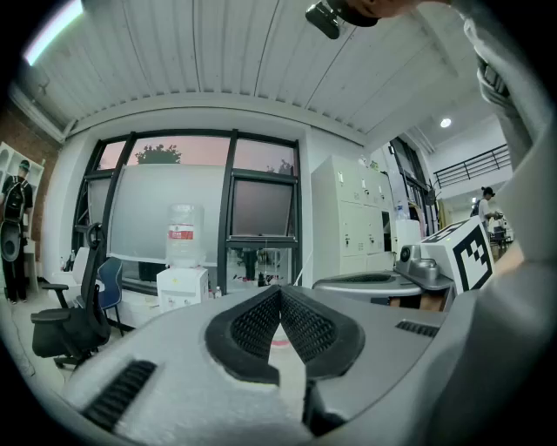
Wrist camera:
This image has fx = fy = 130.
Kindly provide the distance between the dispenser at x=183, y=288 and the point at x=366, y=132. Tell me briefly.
Close to 3.20 m.
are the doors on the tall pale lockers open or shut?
they look shut
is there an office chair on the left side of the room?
yes, a black one
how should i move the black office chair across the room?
hold it by the backrest or armrests and roll it gently on its wheels.
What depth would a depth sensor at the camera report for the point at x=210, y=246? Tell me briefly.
About 1.38 m from the camera.
